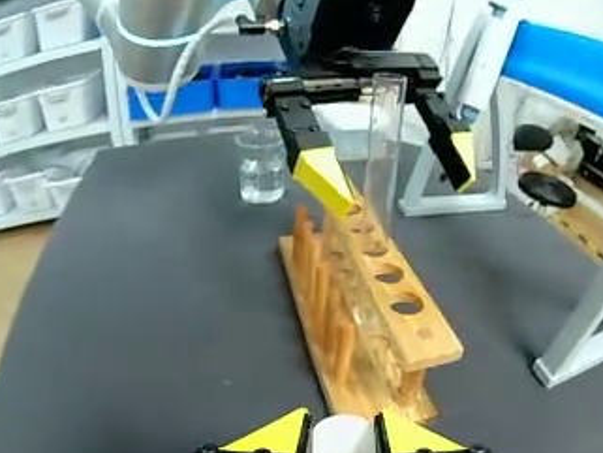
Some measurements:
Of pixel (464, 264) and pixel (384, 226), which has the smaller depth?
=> Pixel (384, 226)
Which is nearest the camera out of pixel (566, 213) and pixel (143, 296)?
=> Pixel (143, 296)
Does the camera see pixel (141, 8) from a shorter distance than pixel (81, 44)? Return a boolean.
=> True
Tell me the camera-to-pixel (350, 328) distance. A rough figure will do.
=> 23 cm
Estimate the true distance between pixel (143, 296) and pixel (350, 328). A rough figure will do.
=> 23 cm
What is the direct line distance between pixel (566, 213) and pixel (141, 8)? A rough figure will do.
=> 270 cm
